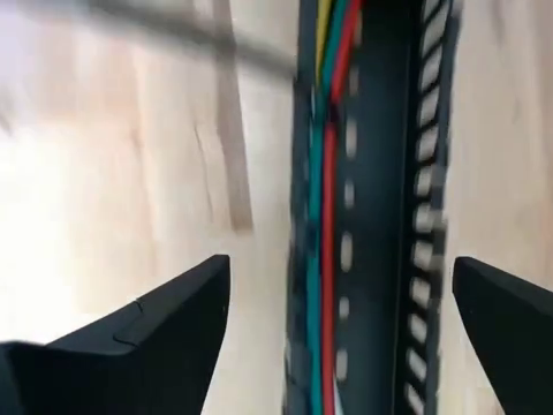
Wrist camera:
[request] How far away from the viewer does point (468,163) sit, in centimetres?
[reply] 15.4 centimetres.
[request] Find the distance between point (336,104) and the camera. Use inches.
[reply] 6.2 inches.
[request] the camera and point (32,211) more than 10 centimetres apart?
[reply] Yes.
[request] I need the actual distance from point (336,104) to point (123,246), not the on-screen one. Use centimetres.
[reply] 10.7 centimetres.
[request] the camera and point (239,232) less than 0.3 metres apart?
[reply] Yes.
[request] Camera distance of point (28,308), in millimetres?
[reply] 162 millimetres.
